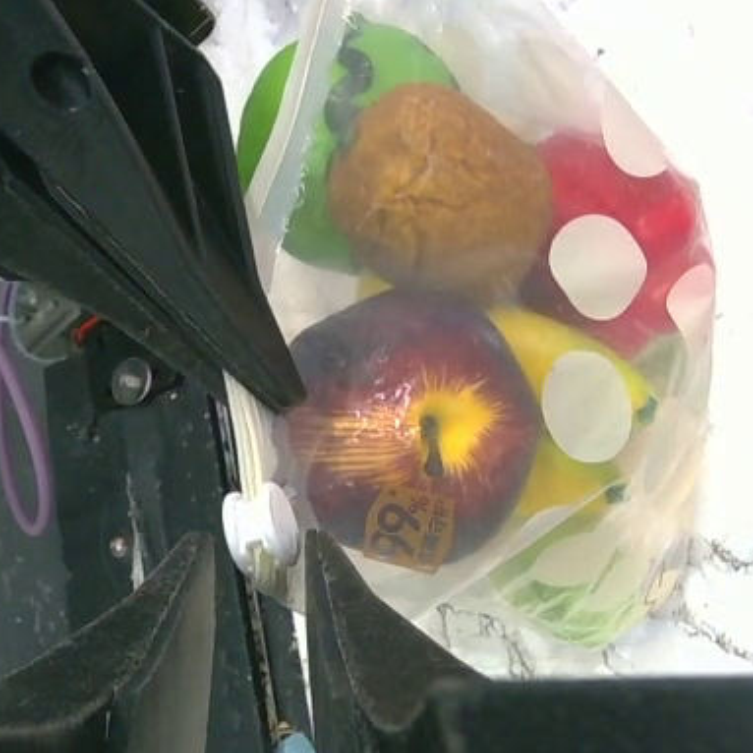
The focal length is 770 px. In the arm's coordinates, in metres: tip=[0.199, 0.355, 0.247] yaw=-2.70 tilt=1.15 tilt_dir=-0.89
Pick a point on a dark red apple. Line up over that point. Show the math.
Dark red apple: pixel (413, 437)
Where the gripper would land: (258, 544)
Gap right in the image: about 0.018 m
Gap up in the image: about 0.028 m
Image right, in the arm's axes = (cos(yaw), sin(yaw)) = (cos(-2.70), sin(-2.70)) = (-0.904, -0.427)
Image up, in the arm's axes = (-sin(yaw), cos(yaw)) = (0.427, -0.904)
Move = gap right * image right + gap up * image up = 0.018 * (-0.904, -0.427) + 0.028 * (0.427, -0.904) = (-0.004, -0.033) m
Target = tip + move = (0.199, 0.355) + (-0.004, -0.033) = (0.195, 0.322) m
Distance to move = sqrt((-0.004)^2 + (-0.033)^2) = 0.033 m
Lined up already (within 0.02 m)? 0.033 >= 0.02, so no
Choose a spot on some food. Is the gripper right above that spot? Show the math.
Food: pixel (439, 197)
Where the gripper would land: (258, 544)
Gap right in the image: about 0.027 m
Gap up in the image: about 0.089 m
Image right, in the arm's axes = (cos(yaw), sin(yaw)) = (cos(-2.70), sin(-2.70)) = (-0.904, -0.427)
Image up, in the arm's axes = (-sin(yaw), cos(yaw)) = (0.427, -0.904)
Move = gap right * image right + gap up * image up = 0.027 * (-0.904, -0.427) + 0.089 * (0.427, -0.904) = (0.014, -0.092) m
Target = tip + move = (0.199, 0.355) + (0.014, -0.092) = (0.213, 0.263) m
Distance to move = sqrt(0.014^2 + (-0.092)^2) = 0.093 m
Lined up (within 0.02 m)? 0.093 >= 0.02, so no
